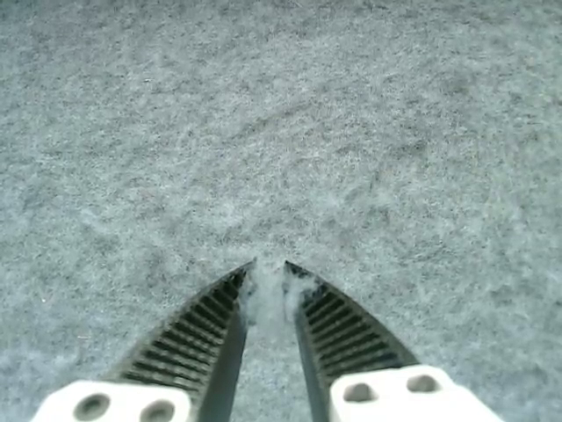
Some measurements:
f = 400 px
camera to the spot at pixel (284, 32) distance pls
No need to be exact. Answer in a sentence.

It's 231 mm away.

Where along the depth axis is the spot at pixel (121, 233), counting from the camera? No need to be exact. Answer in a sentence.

It's roughly 182 mm from the lens.

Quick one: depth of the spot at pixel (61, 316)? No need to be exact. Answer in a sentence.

It's about 167 mm away.

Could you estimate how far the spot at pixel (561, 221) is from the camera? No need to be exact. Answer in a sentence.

It's about 174 mm away.

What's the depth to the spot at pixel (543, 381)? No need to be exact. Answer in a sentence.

Its depth is about 147 mm.

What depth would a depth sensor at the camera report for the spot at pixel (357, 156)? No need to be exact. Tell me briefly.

About 193 mm.

